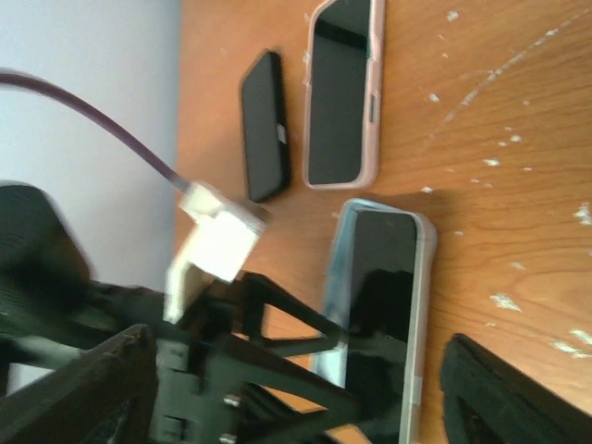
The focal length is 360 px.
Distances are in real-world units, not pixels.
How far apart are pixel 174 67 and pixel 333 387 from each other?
757mm

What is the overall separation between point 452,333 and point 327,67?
21.1 cm

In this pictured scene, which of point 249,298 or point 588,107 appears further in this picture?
point 249,298

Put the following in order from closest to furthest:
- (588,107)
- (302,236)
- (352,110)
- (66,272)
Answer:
(588,107) → (66,272) → (352,110) → (302,236)

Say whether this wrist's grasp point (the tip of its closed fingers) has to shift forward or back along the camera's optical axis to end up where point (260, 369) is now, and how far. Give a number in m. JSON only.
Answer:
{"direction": "forward", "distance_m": 0.074}

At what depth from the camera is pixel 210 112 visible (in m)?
0.535

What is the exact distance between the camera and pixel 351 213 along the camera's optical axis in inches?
10.10

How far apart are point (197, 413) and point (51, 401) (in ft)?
0.429

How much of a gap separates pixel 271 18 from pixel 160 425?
0.385 meters

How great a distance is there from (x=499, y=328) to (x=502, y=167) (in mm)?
81

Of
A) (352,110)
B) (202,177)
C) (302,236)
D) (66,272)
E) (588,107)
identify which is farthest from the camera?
(202,177)

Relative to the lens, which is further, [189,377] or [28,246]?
[189,377]

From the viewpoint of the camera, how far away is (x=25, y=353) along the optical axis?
20.6 centimetres

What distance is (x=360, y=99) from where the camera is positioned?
0.252 metres

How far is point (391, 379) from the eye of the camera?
21.6 centimetres

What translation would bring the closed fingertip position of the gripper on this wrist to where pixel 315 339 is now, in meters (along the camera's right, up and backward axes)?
(0.013, -0.054, -0.166)

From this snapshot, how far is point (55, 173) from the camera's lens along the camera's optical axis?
2.102 feet

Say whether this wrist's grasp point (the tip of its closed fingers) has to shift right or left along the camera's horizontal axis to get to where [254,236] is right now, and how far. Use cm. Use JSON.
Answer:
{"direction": "left", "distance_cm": 2.3}

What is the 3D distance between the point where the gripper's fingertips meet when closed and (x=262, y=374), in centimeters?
8.6

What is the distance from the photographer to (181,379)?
0.179 meters

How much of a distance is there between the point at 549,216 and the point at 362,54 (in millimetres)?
161

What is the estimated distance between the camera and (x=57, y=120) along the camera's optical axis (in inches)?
25.31

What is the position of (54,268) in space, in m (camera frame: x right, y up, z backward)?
(-0.114, -0.023, -0.170)

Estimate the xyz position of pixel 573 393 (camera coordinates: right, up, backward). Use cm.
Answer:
(11.9, -7.4, -15.4)

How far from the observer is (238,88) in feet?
1.490

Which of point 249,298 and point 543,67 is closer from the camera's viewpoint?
point 543,67

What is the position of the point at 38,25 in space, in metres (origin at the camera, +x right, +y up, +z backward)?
(-0.452, 0.343, -0.630)
